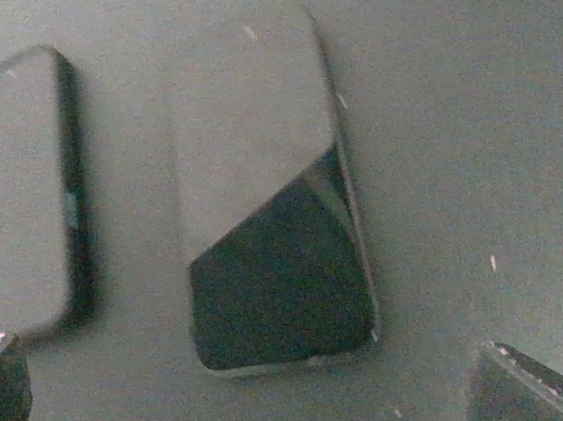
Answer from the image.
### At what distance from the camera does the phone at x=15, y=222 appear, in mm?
It's 243 millimetres away.

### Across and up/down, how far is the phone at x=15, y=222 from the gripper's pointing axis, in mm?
To line the gripper up with the phone at x=15, y=222 in its own frame, it should move 110 millimetres left and 46 millimetres down.

